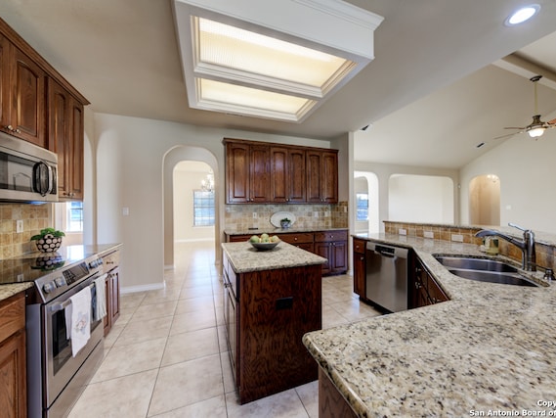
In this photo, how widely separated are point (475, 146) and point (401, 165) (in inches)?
80.0

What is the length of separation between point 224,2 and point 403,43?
4.86 feet

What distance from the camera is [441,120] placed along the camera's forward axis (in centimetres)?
511

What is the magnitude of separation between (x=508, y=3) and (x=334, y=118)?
2.18m

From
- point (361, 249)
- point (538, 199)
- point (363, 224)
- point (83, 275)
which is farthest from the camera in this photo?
point (363, 224)

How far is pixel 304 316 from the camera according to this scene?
164 centimetres

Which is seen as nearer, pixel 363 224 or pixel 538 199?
pixel 538 199

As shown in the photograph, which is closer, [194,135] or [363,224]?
[194,135]

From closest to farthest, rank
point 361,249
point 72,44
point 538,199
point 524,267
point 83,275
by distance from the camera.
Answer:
point 524,267, point 83,275, point 72,44, point 361,249, point 538,199

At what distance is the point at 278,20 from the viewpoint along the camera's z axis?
5.07 feet

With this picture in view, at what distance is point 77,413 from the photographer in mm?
1510

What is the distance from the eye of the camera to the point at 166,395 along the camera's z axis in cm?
161

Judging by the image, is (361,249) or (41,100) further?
(361,249)

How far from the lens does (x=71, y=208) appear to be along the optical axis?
597 centimetres

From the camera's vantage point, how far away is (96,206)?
3.37m

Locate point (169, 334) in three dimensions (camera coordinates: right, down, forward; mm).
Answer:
(-1091, 1273, 2375)

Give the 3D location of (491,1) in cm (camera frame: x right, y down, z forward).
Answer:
(147, -142, 149)

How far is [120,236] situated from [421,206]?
9898 mm

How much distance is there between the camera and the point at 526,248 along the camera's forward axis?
4.33 feet

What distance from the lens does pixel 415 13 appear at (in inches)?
62.7

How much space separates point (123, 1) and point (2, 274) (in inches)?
74.6

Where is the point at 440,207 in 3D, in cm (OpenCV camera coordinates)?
(626, -7, 842)

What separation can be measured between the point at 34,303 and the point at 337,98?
3.26 meters
